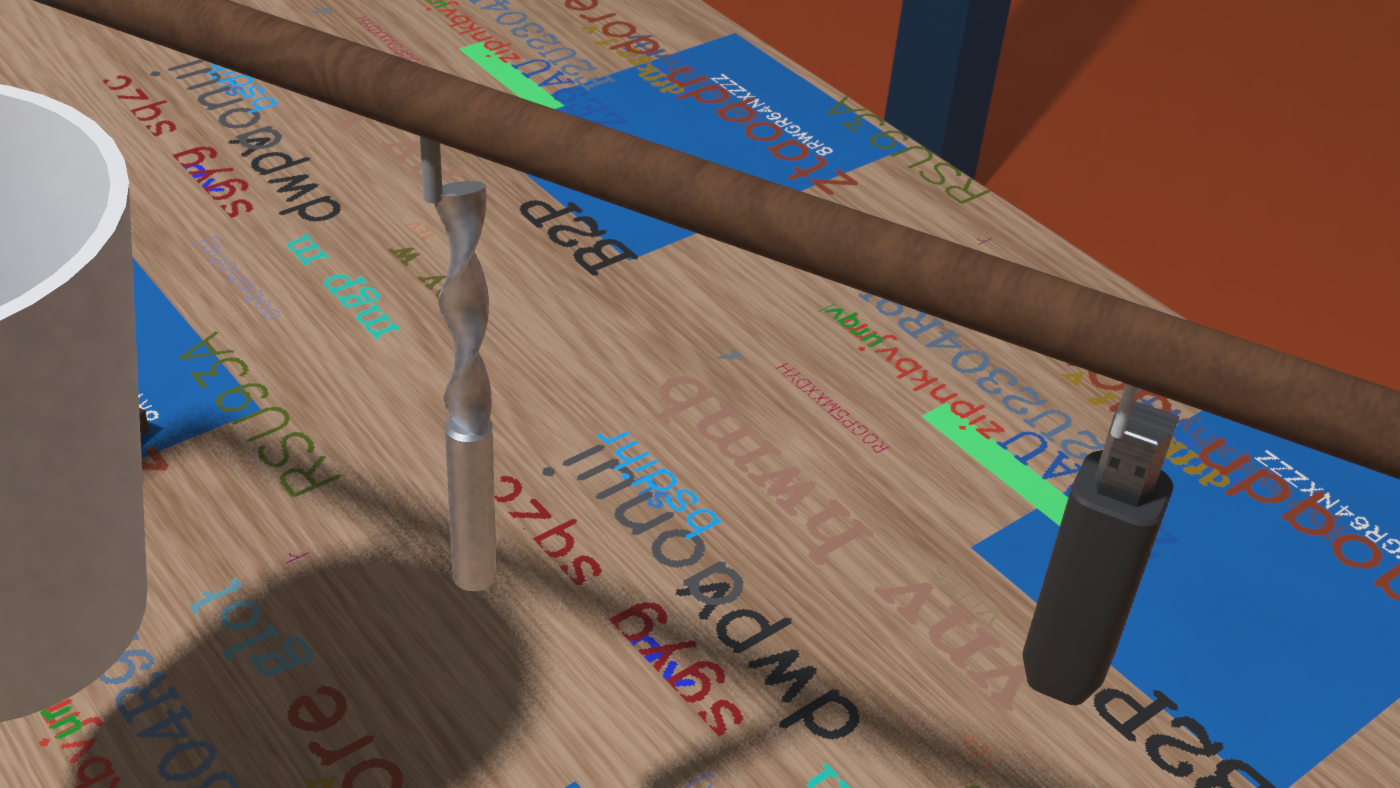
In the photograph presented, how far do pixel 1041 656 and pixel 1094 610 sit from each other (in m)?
0.014

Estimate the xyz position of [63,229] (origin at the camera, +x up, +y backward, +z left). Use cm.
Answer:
(3.1, -30.6, 12.0)

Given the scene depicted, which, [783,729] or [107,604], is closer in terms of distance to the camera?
[107,604]

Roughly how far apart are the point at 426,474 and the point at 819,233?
283mm

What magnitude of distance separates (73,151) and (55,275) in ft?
0.149

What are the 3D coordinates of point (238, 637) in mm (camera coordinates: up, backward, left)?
(-64, -429, 122)

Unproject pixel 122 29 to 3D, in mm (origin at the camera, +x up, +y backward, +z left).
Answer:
(58, -259, 92)

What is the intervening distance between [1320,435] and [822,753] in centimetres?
23.5

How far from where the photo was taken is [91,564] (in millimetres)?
300

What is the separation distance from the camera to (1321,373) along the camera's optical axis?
20.0 centimetres

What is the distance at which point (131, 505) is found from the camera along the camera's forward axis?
0.308m

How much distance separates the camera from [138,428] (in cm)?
30.8

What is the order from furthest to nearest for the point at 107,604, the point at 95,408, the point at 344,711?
the point at 344,711
the point at 107,604
the point at 95,408

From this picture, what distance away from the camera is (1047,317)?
0.684 ft

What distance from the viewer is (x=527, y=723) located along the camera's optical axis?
1.359 ft

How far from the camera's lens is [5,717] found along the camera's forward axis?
0.312 metres

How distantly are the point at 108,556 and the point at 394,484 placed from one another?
0.567 ft

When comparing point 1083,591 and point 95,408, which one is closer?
point 1083,591

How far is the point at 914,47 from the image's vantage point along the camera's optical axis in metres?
1.792

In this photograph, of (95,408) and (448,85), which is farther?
(95,408)

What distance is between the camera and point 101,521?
0.974 ft

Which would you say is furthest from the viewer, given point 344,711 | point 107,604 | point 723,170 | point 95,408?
point 344,711
